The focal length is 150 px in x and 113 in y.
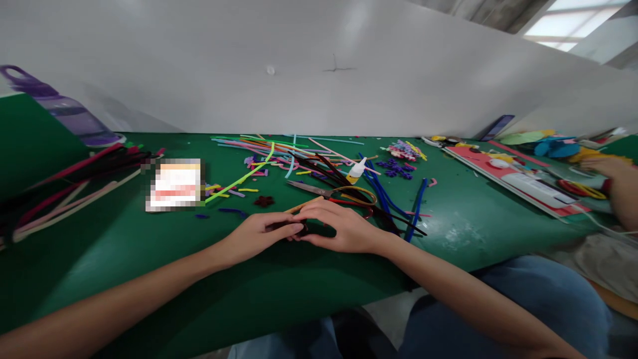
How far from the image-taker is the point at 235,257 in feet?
0.60

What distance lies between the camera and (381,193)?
1.224 ft

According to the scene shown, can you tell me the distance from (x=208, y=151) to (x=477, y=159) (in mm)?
922

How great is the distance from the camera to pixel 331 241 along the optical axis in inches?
8.10

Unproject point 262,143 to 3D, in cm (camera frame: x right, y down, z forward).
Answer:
(-16.2, -14.0, 45.3)

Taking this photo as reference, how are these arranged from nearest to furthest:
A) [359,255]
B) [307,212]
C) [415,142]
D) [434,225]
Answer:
[307,212] → [359,255] → [434,225] → [415,142]

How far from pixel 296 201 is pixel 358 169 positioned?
164mm

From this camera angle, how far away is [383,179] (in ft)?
1.38

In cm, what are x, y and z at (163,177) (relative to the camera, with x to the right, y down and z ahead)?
(-30.3, -0.7, 30.4)

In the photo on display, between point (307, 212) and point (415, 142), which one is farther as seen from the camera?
point (415, 142)

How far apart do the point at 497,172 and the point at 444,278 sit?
0.62 m

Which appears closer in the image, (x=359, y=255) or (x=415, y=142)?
(x=359, y=255)

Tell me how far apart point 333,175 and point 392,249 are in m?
0.24

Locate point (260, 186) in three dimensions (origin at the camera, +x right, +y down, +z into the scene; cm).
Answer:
(-12.6, 1.8, 33.8)

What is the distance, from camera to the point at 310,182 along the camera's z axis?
36.3cm

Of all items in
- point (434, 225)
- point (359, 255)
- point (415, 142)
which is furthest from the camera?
point (415, 142)

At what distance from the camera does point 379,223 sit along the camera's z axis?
1.013ft

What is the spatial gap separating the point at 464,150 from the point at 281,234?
83.1 centimetres

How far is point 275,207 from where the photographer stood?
0.975 ft

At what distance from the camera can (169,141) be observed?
1.401 feet

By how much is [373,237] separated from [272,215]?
14.4 centimetres

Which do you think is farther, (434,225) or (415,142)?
(415,142)

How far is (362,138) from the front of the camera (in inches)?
24.49
